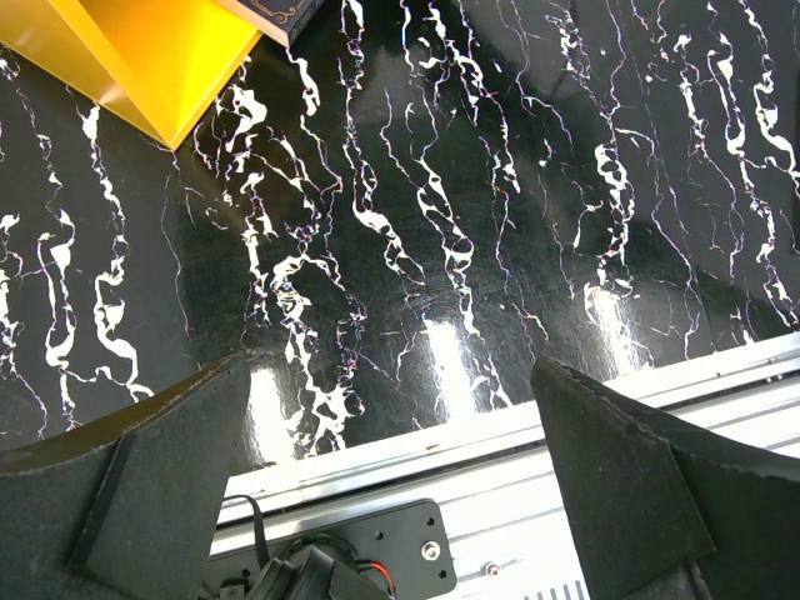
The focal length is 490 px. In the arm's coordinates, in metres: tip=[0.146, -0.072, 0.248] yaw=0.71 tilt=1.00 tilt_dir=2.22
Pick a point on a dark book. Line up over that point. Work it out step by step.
Dark book: pixel (281, 19)
Going straight down, the gripper lands at: (368, 366)
Gap right in the image ~ -0.077 m
Gap up in the image ~ 0.273 m
Image right, in the arm's axes = (cos(yaw), sin(yaw)) = (cos(0.71), sin(0.71)) = (0.758, 0.652)
Image up, in the arm's axes = (-sin(yaw), cos(yaw)) = (-0.652, 0.758)
Move = gap right * image right + gap up * image up = -0.077 * (0.758, 0.652) + 0.273 * (-0.652, 0.758) = (-0.236, 0.157) m
Goal = tip + move = (0.146, -0.072) + (-0.236, 0.157) = (-0.090, 0.085) m
Distance to move = sqrt((-0.236)**2 + 0.157**2) = 0.283 m
Lined up before moving (within 0.02 m)? 0.283 >= 0.02, so no
